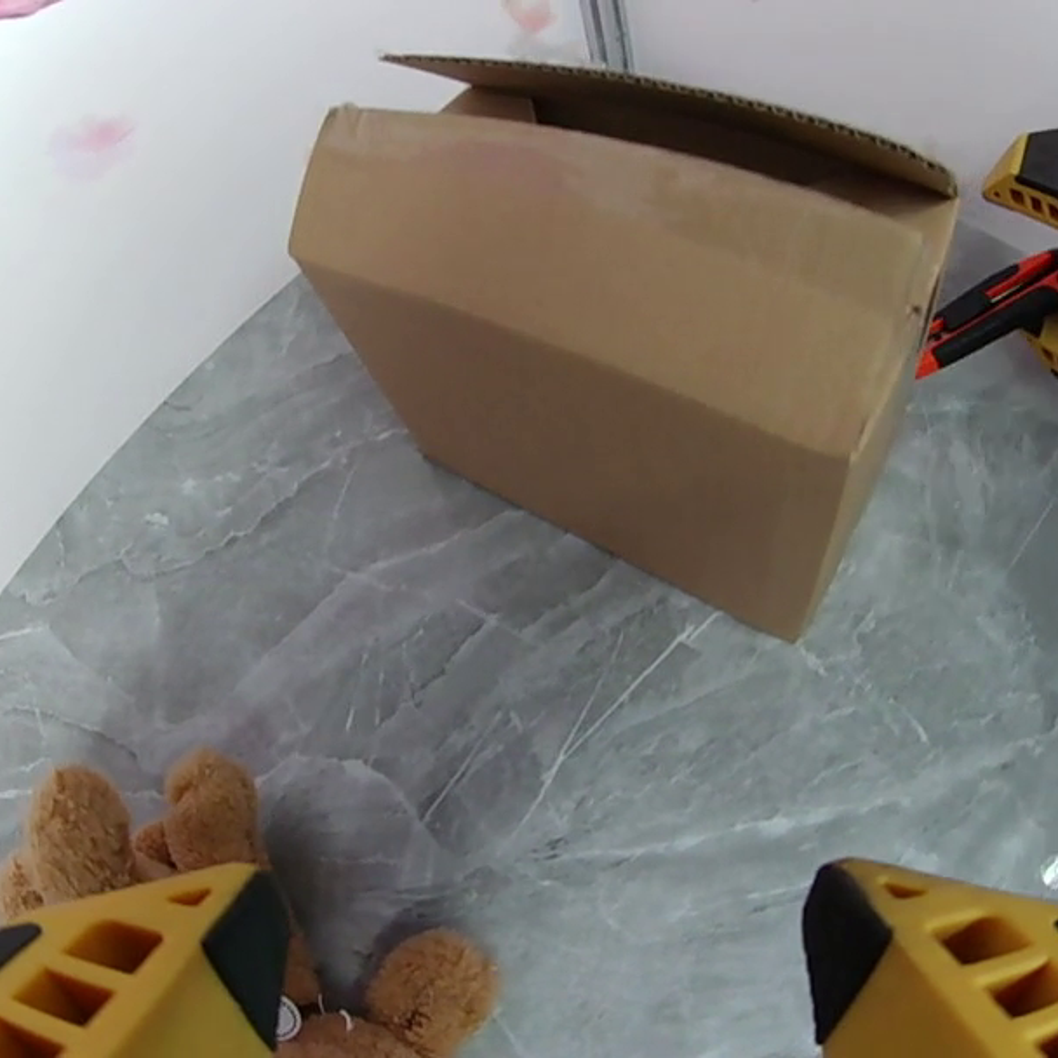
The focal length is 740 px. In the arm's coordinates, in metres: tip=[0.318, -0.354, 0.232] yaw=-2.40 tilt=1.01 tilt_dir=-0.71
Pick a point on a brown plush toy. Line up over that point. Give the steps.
Brown plush toy: at (204, 834)
Going straight down, the gripper lands at: (647, 916)
Error right in the image ~ -0.187 m
Error up in the image ~ 0.024 m
Image right, in the arm's axes = (cos(yaw), sin(yaw)) = (cos(-2.40), sin(-2.40)) = (-0.737, -0.675)
Image up, in the arm's axes = (-sin(yaw), cos(yaw)) = (0.675, -0.737)
Move = error right * image right + error up * image up = -0.187 * (-0.737, -0.675) + 0.024 * (0.675, -0.737) = (0.154, 0.109) m
Target = tip + move = (0.318, -0.354) + (0.154, 0.109) = (0.472, -0.245) m
Distance to move = sqrt(0.154**2 + 0.109**2) = 0.189 m
Lined up to begin with (within 0.02 m)? 0.189 >= 0.02, so no
